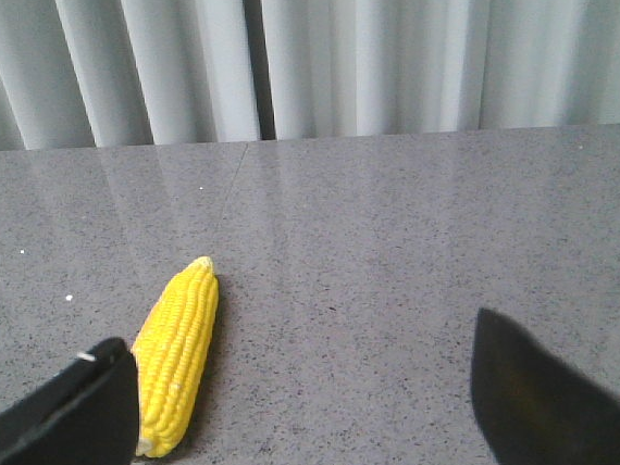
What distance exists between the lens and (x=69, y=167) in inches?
27.98

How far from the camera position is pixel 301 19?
26.71 inches

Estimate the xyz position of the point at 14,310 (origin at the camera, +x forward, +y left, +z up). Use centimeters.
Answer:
(45.7, 25.2, -6.6)

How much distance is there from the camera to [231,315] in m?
0.44

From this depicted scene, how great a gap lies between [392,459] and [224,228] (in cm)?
30.3

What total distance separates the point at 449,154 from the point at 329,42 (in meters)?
0.21

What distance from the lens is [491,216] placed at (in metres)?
0.54

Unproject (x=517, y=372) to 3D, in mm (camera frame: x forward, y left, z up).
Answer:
(97, -37, -25)

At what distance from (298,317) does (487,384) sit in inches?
12.77

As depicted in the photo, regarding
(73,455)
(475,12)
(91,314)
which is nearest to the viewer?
(73,455)

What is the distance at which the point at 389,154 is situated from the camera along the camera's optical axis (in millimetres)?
679

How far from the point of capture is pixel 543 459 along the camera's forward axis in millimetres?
90

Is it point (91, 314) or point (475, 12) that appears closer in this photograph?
point (91, 314)

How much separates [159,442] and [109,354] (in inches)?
9.46

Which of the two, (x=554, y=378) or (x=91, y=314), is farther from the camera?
(x=91, y=314)

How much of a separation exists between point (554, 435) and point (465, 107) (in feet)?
2.23

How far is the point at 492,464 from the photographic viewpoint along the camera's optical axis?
31.4 centimetres

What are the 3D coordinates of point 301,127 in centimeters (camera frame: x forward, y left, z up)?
(75.6, 1.2, 14.9)

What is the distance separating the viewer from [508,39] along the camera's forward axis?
26.80 inches

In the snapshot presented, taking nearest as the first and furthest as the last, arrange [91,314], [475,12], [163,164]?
[91,314] < [475,12] < [163,164]

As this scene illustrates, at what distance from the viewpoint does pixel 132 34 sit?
683 mm

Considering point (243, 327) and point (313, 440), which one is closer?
point (313, 440)

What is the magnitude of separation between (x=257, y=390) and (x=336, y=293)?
0.12 meters
